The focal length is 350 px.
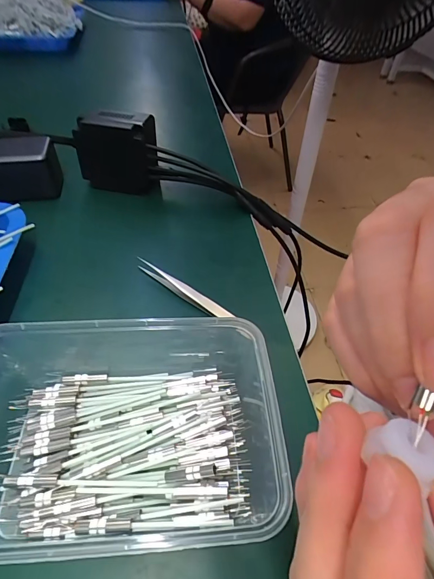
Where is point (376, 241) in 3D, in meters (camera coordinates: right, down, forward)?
(0.041, -0.012, 0.092)

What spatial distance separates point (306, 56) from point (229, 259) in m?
1.754

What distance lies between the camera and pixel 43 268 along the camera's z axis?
33.2 cm

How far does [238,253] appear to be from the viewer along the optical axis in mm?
356

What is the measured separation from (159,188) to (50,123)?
2.439 feet

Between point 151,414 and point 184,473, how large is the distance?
4.4 centimetres

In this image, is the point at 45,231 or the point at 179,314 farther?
the point at 45,231

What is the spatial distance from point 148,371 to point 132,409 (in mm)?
27

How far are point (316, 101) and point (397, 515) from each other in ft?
2.497

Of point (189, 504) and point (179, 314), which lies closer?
point (189, 504)

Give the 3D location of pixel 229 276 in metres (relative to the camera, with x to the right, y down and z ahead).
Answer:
(0.012, -0.013, 0.342)

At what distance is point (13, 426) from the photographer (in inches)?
8.49

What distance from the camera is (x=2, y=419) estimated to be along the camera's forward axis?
0.217 metres

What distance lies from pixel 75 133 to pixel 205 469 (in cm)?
35.6

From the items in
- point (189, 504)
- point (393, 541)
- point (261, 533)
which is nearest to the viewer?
point (393, 541)

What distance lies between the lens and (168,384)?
23.3 cm

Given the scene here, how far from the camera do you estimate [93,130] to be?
36.8cm

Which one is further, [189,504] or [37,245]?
[37,245]

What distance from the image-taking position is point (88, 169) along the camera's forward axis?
1.318 feet

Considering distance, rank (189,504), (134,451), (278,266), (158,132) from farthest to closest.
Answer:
(278,266), (158,132), (134,451), (189,504)

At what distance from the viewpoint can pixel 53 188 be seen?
396mm

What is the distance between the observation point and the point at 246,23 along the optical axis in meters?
1.347

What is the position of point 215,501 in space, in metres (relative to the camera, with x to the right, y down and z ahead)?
(-0.001, 0.110, 0.185)
